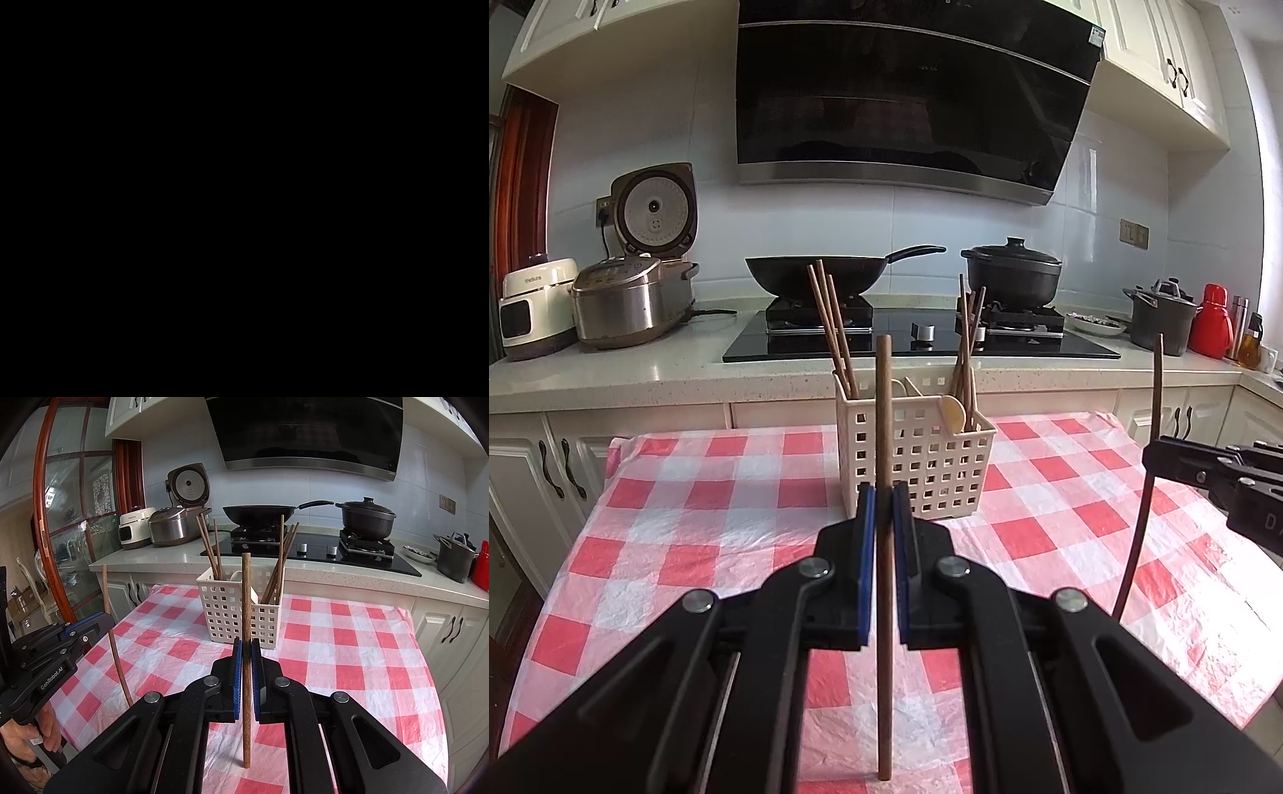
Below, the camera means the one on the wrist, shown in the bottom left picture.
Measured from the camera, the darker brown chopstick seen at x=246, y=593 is 11.8 centimetres away.
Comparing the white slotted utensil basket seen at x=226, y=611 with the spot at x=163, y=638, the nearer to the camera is the white slotted utensil basket seen at x=226, y=611.
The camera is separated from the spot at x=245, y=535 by 73.5 centimetres.
